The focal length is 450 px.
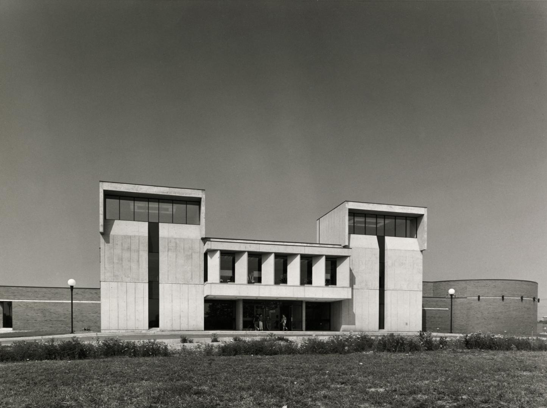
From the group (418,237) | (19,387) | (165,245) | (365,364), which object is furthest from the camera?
(418,237)

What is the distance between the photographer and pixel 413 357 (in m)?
16.3

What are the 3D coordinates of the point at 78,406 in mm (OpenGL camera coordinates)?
(-3888, -4058, -8906)

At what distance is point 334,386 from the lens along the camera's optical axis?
35.3 ft

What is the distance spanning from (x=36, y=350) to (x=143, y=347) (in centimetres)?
370

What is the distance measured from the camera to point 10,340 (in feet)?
81.3

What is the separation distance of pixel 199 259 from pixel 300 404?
93.6 feet

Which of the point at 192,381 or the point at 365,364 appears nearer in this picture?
the point at 192,381

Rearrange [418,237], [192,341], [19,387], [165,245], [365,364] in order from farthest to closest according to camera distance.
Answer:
[418,237]
[165,245]
[192,341]
[365,364]
[19,387]

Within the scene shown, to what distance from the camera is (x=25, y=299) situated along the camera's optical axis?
1566 inches

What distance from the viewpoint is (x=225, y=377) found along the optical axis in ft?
38.7

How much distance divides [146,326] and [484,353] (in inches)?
994

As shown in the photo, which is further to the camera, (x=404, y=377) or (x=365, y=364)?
(x=365, y=364)

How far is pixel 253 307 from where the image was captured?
38.2m

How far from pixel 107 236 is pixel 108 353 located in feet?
65.1

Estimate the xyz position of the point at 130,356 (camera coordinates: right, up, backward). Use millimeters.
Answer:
(-5343, -5703, -16641)

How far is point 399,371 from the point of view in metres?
13.0

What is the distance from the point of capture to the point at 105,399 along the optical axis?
9406 mm

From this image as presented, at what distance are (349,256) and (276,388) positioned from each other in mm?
29383

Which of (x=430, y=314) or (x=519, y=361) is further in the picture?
(x=430, y=314)

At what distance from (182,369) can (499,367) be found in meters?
9.50

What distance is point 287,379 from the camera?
37.8ft

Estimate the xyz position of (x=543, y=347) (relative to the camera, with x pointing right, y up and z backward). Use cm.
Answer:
(1232, -656, -2031)
